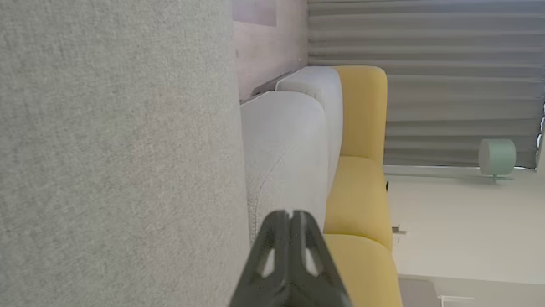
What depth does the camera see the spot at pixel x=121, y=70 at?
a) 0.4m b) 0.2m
b) 0.2m
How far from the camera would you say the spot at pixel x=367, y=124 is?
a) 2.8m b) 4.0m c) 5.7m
a) 2.8m
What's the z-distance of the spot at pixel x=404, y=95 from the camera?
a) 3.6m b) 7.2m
a) 3.6m
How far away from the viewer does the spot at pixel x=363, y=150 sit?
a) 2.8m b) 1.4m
a) 2.8m
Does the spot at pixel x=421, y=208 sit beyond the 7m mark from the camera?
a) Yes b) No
b) No
